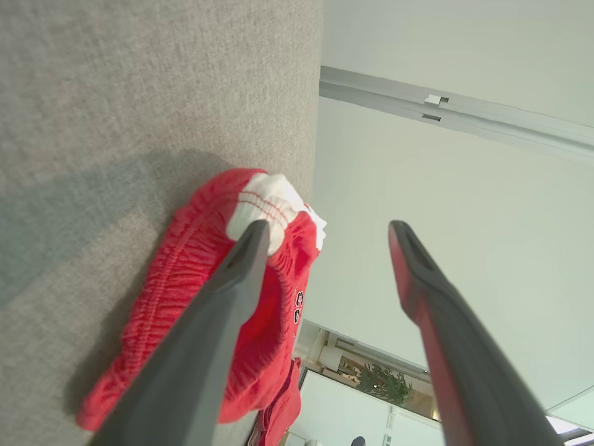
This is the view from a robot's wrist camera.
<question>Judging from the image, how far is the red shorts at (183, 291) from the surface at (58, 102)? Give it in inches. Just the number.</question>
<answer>3.1</answer>
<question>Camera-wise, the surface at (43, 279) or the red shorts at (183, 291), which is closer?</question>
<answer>surface at (43, 279)</answer>
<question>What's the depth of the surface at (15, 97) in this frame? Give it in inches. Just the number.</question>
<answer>2.9</answer>
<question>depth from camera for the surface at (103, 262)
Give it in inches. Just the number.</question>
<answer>4.5</answer>
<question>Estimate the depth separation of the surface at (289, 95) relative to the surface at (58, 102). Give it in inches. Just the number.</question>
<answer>5.1</answer>
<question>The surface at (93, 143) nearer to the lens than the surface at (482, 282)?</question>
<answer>Yes.</answer>
